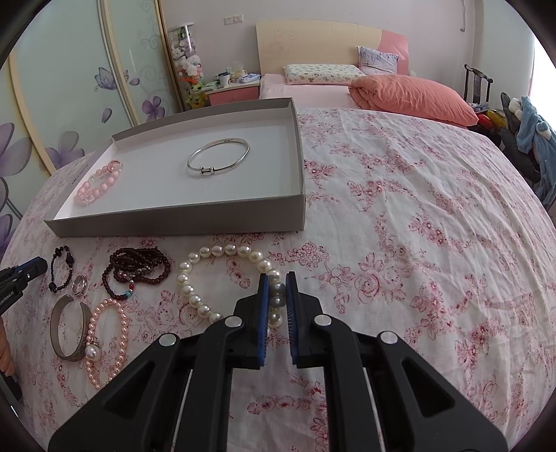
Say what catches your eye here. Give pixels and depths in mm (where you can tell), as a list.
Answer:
- orange quilt (414, 99): 743 mm
- pink floral bedcover (400, 243): 137 mm
- dark red bead strand (137, 269)
- white pearl bracelet (195, 299)
- pink pearl bracelet (104, 342)

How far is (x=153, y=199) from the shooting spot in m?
0.190

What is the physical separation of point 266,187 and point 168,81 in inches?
85.57

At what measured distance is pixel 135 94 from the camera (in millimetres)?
1096

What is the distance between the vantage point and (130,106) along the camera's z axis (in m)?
1.063

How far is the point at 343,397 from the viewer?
0.135 ft

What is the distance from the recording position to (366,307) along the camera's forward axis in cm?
11.3

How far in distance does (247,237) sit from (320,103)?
1203mm

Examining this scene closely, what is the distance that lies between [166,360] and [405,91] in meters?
1.180

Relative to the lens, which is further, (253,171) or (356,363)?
(253,171)

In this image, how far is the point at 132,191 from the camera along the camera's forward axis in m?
0.205

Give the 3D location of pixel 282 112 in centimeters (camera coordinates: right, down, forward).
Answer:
(0.7, -15.5, 26.4)

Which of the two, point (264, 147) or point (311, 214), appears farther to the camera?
point (264, 147)

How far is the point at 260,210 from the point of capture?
0.133m

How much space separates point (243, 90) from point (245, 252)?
1816mm

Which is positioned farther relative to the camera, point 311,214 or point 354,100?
point 354,100

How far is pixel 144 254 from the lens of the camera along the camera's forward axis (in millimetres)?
143

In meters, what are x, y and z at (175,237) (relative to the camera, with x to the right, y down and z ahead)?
(-0.081, 0.010, 0.157)
